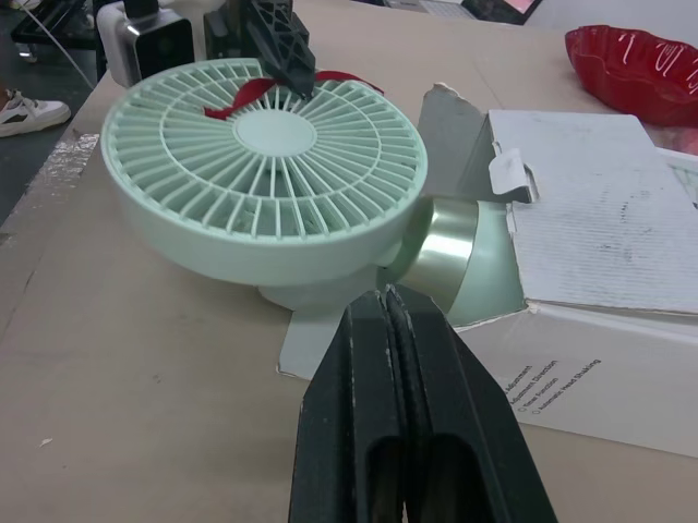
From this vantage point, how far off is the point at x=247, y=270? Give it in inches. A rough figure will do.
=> ~6 inches
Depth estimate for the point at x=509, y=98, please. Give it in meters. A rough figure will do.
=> ~0.47 meters
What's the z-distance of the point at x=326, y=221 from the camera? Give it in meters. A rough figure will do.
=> ~0.16 meters
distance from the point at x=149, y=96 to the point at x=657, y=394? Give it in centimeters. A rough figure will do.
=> ~25 centimeters
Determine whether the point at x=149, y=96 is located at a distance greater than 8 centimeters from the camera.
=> Yes
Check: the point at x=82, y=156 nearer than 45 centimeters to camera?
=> Yes
